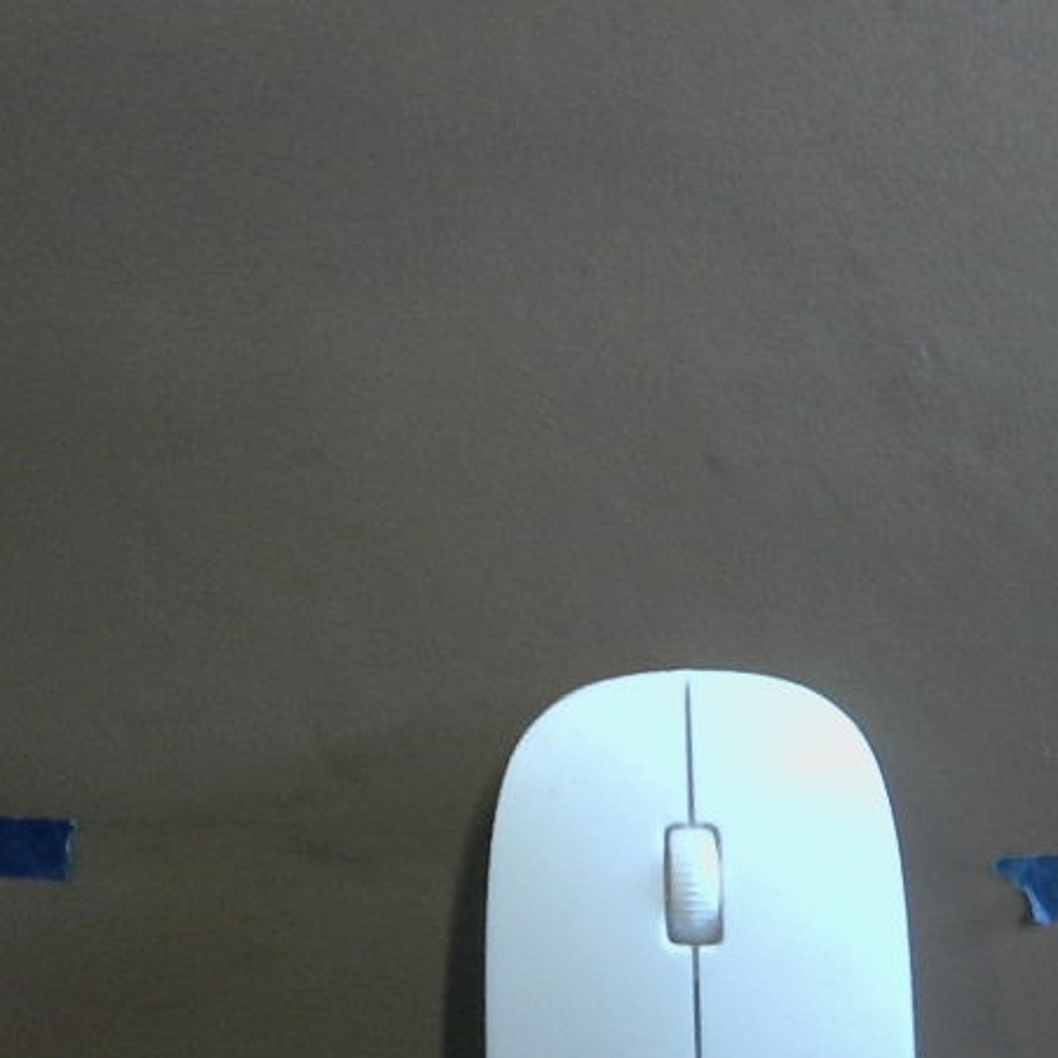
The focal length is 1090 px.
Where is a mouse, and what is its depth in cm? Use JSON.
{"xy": [697, 925], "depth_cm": 14.4}
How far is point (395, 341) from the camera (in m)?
0.17
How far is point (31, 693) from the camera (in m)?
0.17
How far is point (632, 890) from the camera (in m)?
0.15
